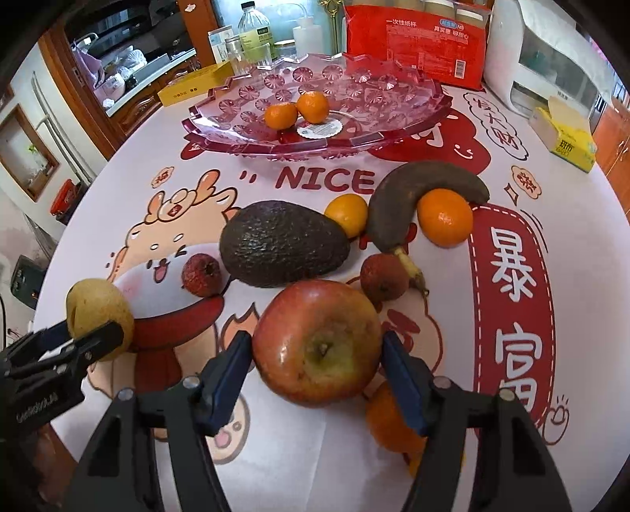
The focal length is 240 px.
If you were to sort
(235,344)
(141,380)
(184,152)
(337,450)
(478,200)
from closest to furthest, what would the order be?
(235,344)
(337,450)
(141,380)
(478,200)
(184,152)

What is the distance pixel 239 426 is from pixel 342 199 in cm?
17.4

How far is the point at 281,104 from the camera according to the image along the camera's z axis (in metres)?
0.227

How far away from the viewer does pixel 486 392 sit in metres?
0.120

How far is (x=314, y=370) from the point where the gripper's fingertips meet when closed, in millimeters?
37

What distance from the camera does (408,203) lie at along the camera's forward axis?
164 mm

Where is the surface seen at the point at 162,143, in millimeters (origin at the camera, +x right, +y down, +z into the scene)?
(-261, -217, 307)

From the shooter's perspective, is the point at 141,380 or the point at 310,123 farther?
the point at 310,123

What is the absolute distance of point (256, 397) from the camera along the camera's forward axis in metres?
0.140

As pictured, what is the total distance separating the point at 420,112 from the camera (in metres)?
0.184

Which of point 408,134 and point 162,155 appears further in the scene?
point 162,155

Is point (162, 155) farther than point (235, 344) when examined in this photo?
Yes

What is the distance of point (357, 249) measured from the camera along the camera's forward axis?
0.178 metres

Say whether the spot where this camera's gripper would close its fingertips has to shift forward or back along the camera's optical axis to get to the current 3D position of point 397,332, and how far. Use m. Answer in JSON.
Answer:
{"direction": "forward", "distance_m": 0.019}

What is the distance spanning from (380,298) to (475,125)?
1.038ft

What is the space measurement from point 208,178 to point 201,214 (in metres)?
0.054

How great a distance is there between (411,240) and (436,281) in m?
0.038

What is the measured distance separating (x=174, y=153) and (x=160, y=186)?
0.073 meters

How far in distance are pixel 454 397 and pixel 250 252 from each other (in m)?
0.124

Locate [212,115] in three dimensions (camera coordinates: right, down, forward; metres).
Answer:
(-0.116, -0.176, 0.212)

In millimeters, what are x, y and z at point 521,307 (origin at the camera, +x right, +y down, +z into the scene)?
(166, 29, 140)

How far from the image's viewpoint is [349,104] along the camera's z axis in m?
0.262

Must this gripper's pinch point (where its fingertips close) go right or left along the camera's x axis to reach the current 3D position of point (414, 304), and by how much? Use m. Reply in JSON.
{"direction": "right", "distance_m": 0.067}

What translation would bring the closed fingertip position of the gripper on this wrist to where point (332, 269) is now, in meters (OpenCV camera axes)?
(0.009, -0.038, 0.019)

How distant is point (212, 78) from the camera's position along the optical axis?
362 mm

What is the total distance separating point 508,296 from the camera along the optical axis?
14.6cm

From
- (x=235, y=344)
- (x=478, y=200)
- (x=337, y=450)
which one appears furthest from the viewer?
(x=478, y=200)
